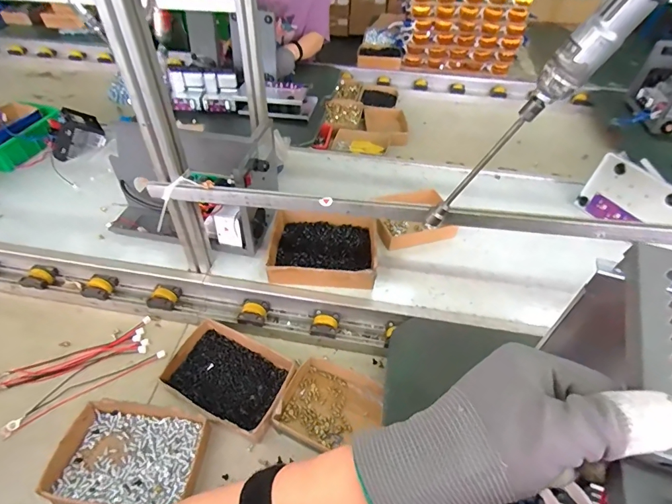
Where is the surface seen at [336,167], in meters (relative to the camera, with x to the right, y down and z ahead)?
(0.002, -0.239, 1.120)

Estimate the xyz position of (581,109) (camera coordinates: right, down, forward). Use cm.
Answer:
(94.9, -55.2, 155.8)

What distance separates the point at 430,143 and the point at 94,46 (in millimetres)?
1440

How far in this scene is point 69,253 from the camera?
33.61 inches

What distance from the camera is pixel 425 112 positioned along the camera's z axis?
5.067 ft

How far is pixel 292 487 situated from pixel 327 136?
119.6 cm

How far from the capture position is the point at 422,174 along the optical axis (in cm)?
110.5

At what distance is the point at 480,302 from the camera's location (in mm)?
799

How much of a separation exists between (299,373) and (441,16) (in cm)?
142.3

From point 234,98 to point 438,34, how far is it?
847mm

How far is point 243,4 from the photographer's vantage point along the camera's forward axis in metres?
0.865

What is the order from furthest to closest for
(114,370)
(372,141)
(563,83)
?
(372,141) → (114,370) → (563,83)

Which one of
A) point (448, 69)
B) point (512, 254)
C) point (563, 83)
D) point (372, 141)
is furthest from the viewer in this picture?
point (448, 69)

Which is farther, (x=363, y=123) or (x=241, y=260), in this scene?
(x=363, y=123)

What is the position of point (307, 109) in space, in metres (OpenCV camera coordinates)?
(-0.096, -0.467, 1.291)

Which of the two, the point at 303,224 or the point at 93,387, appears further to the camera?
the point at 303,224

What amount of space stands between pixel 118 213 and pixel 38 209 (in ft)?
0.778

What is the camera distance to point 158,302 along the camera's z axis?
82.0 centimetres

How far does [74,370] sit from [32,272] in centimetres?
25.5

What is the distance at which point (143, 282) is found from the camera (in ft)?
2.810

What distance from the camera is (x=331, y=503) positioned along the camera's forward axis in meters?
0.198

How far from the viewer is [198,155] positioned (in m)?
0.836

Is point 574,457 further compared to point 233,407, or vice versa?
point 233,407
